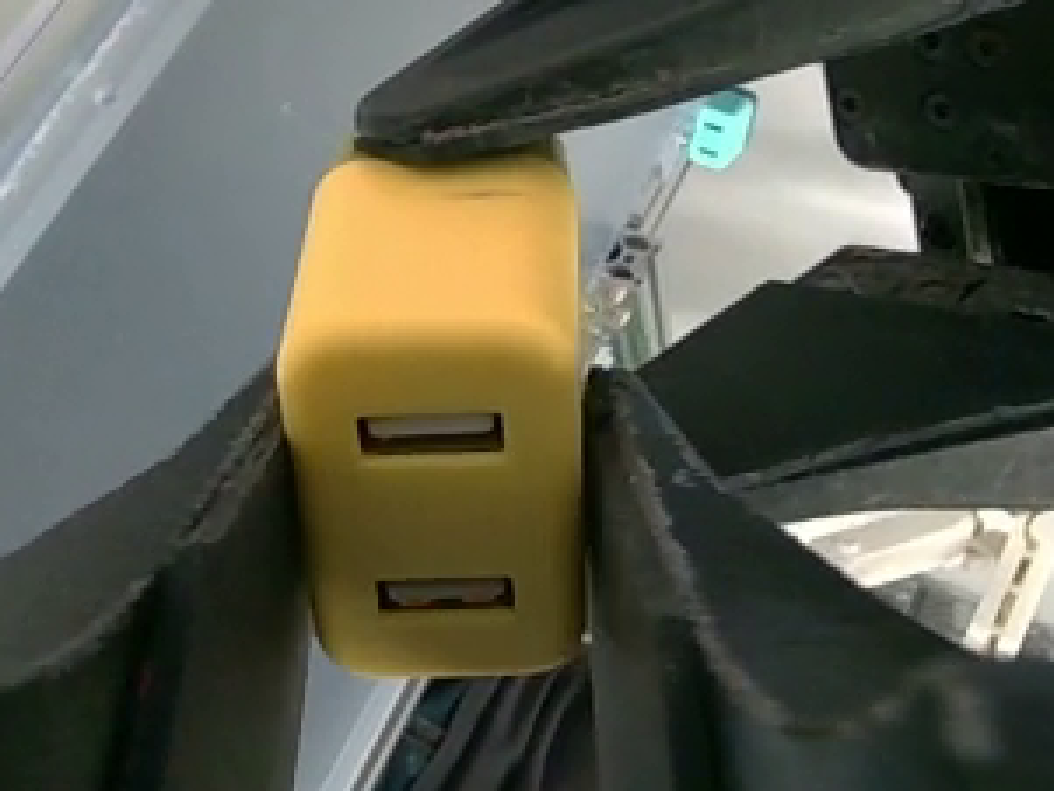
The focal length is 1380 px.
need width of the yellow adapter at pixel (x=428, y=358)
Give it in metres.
0.026
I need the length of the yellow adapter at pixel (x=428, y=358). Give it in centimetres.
4.9
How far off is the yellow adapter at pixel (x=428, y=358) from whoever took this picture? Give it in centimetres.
11.7
